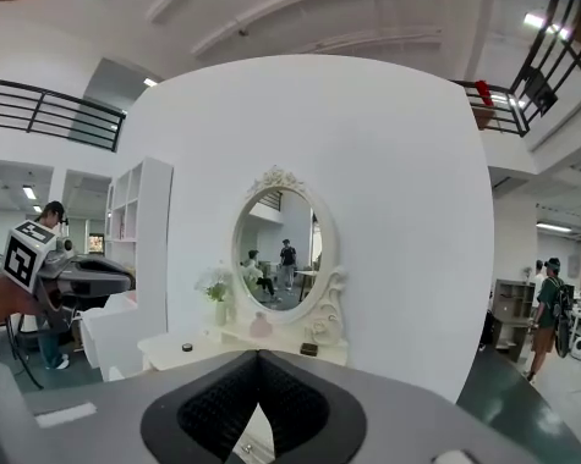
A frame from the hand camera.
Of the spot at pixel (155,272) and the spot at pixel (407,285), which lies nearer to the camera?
the spot at pixel (407,285)
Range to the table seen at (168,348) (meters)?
about 0.636 m
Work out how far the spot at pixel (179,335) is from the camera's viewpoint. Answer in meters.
about 0.775 m
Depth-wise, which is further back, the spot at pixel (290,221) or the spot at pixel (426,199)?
the spot at pixel (290,221)
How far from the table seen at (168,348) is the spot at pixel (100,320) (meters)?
about 0.680 m
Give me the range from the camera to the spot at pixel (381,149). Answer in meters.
about 0.736 m
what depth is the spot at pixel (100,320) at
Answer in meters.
about 0.741 m
